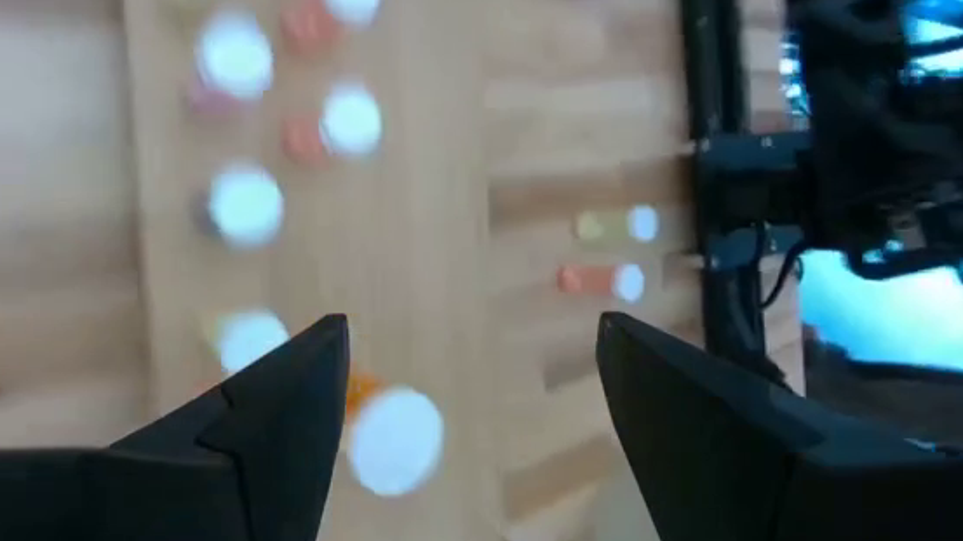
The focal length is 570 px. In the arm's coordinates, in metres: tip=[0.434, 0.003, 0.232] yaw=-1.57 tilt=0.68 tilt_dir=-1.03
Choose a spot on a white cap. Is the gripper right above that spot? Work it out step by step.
White cap: pixel (394, 447)
Spot straight below the gripper: (216, 276)
Offset right in the picture ≈ 0.055 m
Offset up in the picture ≈ -0.071 m
Picture right, in the arm's axes = (cos(yaw), sin(yaw)) = (cos(-1.57), sin(-1.57)) = (0.001, -1.000)
Picture up, in the arm's axes = (-sin(yaw), cos(yaw)) = (1.000, 0.001)
Move = offset right × picture right + offset up × picture up = 0.055 × (0.001, -1.000) + (-0.071) × (1.000, 0.001) = (-0.071, -0.055) m
New position = tip + move = (0.434, 0.003) + (-0.071, -0.055) = (0.363, -0.052) m
Length of the move = √((-0.071)² + (-0.055)²) = 0.090 m
Lined up (within 0.02 m)? 0.090 ≥ 0.02, so no
